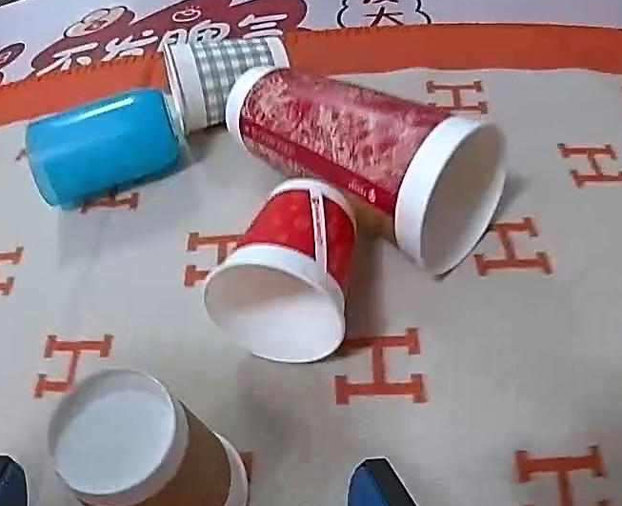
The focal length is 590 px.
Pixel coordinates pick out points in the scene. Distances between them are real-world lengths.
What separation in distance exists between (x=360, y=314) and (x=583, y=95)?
0.286 metres

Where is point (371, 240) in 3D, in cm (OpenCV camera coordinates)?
(3.8, -0.8, 36.2)

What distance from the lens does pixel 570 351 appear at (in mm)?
299

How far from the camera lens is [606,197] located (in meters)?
0.368

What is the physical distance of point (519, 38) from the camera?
50.3cm

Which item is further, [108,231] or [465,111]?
[465,111]

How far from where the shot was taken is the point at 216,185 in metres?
0.414

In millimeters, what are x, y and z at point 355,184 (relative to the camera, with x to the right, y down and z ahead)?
(25, -37, 317)

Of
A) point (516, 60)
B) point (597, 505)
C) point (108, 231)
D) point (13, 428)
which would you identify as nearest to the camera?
point (597, 505)

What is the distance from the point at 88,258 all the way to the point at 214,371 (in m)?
0.135

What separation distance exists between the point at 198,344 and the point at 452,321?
14.5 centimetres

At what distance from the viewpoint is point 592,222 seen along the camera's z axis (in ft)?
1.164

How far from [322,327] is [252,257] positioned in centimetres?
5.1

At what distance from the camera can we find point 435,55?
1.614 feet

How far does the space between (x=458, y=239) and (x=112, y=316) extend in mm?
216

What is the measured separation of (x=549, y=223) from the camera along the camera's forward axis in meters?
0.358

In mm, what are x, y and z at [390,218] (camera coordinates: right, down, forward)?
(42, -18, 308)

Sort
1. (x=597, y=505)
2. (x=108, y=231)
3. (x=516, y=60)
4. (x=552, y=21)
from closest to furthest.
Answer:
(x=597, y=505)
(x=108, y=231)
(x=516, y=60)
(x=552, y=21)

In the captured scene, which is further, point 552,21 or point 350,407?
point 552,21

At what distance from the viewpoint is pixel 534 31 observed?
510 millimetres

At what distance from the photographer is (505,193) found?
1.238ft

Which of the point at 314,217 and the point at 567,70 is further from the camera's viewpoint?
the point at 567,70

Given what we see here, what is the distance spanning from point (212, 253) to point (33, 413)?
150mm
